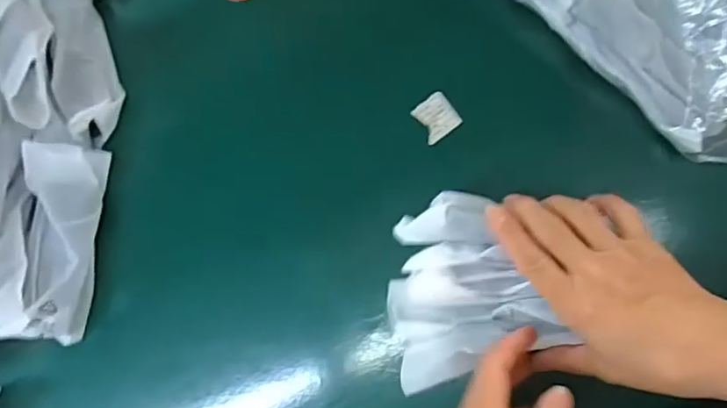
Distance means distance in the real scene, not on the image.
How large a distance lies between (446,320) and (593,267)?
9.8cm

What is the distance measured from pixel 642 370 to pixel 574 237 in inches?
3.31

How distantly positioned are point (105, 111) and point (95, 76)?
31 mm

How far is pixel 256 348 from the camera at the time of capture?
63.2 cm

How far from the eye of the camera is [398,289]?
0.349 m

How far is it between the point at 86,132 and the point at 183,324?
8.50 inches

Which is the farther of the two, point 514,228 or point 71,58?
point 71,58

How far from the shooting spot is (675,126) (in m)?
0.312

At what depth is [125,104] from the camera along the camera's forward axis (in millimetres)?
454

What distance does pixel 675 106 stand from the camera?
0.309 m

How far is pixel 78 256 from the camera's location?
43.3 cm

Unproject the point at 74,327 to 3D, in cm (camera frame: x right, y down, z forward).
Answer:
(-21.1, 9.3, 43.9)

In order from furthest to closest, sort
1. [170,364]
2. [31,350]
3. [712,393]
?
[170,364], [31,350], [712,393]

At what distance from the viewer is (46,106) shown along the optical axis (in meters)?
0.433

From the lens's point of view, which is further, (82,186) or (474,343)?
(82,186)

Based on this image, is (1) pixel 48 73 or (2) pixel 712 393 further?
(1) pixel 48 73

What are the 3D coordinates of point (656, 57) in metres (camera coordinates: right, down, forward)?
(0.181, -0.090, 0.308)

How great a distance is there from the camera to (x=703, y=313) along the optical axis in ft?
0.824

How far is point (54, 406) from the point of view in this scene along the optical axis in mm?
522

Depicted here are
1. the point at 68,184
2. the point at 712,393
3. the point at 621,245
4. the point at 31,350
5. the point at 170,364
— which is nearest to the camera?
the point at 712,393

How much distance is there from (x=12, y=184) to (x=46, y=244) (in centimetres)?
4.8

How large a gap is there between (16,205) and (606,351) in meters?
0.417

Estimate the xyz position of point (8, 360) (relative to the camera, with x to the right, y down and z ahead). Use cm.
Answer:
(-28.1, 12.7, 48.4)
